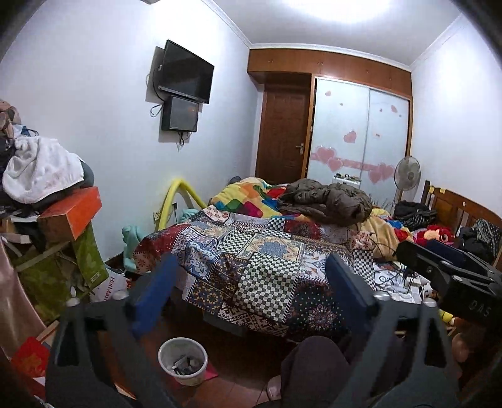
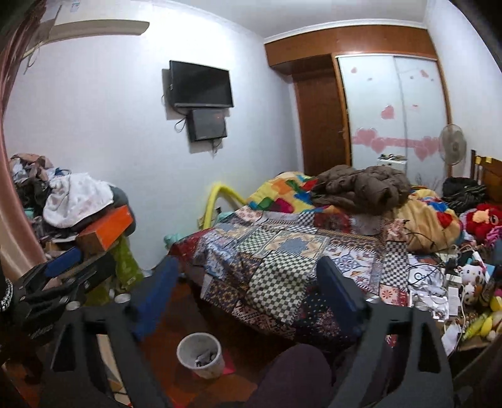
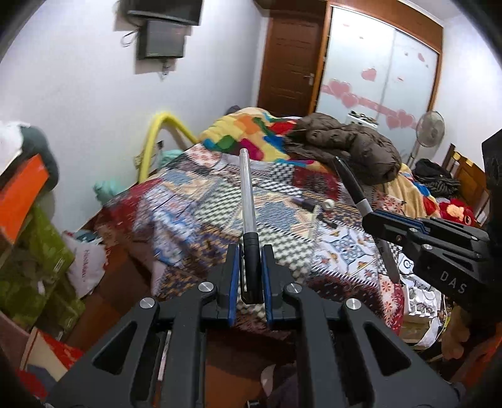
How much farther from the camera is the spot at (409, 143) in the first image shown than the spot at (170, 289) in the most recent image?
1.50 meters.
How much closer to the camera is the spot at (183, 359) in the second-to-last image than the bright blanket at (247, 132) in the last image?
0.33 meters.
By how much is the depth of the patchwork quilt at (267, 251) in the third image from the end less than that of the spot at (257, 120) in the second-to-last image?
1.46 meters.
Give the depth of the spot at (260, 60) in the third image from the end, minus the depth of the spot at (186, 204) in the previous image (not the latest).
0.74 meters.
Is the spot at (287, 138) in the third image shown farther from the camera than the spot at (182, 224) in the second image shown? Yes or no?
No.
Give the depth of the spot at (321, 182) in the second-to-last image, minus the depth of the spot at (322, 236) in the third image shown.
0.58 meters.
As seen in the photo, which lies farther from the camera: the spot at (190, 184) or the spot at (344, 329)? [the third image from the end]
The spot at (190, 184).
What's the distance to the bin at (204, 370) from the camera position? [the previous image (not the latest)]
Around 0.52 meters.
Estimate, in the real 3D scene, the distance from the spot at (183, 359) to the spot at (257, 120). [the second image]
Around 2.40 meters.
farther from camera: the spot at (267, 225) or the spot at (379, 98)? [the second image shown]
The spot at (379, 98).
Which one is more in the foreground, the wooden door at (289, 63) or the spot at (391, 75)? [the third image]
The spot at (391, 75).
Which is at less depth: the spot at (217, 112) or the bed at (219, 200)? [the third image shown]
The bed at (219, 200).
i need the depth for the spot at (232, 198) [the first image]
Around 1.25 meters.
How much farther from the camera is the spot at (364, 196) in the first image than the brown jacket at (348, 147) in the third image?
0.44 meters.
